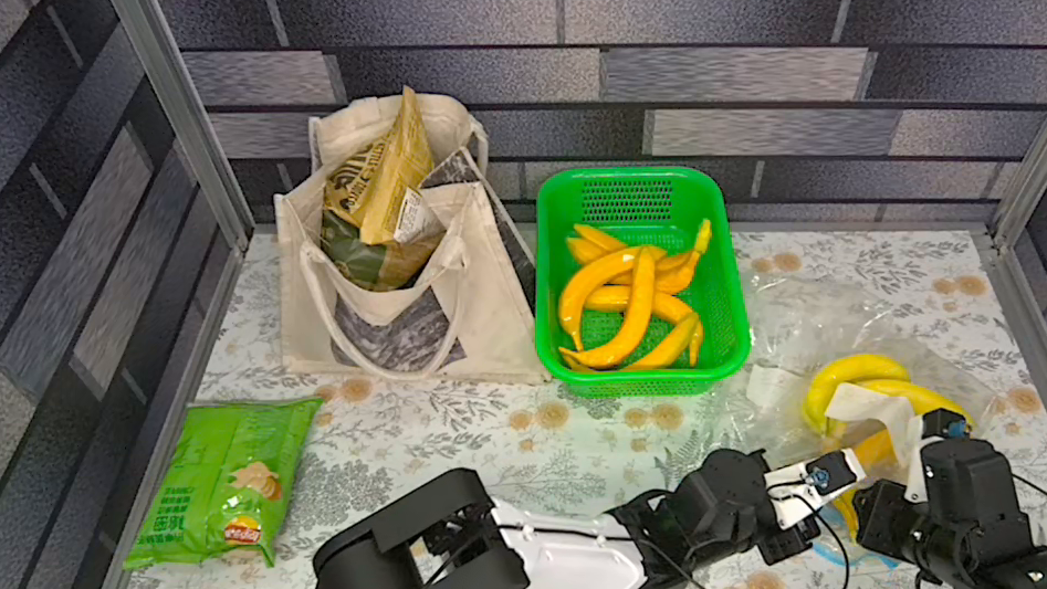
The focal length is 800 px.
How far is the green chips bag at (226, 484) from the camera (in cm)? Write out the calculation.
Opposite edges: (164, 466), (287, 502)
True span ≈ 14.5 cm
Span in the image = sqrt((287 - 164)^2 + (502 - 466)^2) = 128 px
Depth = focal length * true span / span in the image = 800 * 14.5 / 128 = 90.6 cm
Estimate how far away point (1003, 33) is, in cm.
102.7
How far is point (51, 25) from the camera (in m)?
0.837
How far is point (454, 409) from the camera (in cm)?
103.3
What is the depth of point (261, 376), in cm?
106.7
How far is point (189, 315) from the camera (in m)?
1.139
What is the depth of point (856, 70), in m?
1.069
